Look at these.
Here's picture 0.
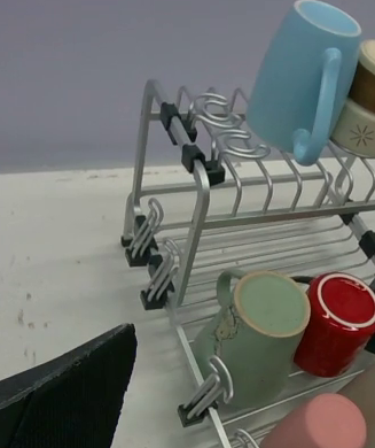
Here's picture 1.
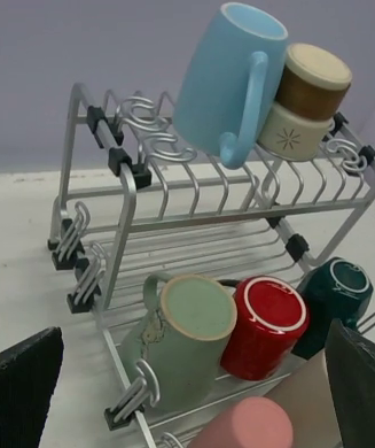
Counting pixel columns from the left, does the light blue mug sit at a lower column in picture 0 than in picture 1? no
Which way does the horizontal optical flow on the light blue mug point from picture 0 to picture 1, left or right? left
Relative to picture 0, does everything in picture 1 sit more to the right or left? left
